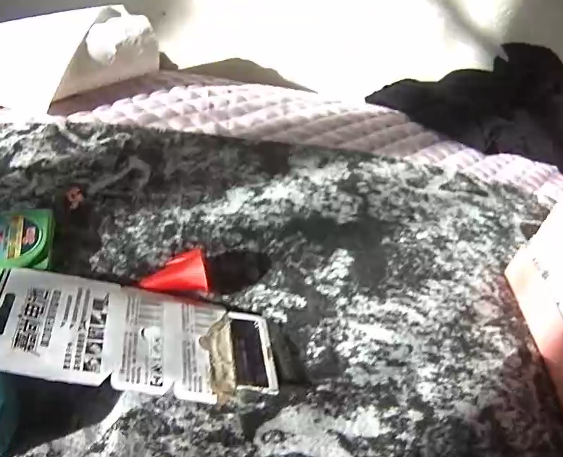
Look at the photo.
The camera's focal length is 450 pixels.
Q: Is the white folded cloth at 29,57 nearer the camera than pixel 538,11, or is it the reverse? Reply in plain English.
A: The white folded cloth at 29,57 is nearer the lens.
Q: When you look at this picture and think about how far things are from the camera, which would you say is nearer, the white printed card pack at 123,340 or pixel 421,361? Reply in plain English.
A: Looks like the white printed card pack at 123,340.
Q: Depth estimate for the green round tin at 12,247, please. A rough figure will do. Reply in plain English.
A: Roughly 30 centimetres from the viewpoint.
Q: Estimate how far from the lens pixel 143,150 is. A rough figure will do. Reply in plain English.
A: I'd estimate 43 centimetres.
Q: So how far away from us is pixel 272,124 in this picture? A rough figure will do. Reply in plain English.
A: I'd estimate 52 centimetres.
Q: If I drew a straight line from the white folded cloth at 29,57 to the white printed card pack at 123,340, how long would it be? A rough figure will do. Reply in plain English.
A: The distance is about 33 centimetres.
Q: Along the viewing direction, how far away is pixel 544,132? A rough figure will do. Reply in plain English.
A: About 60 centimetres.
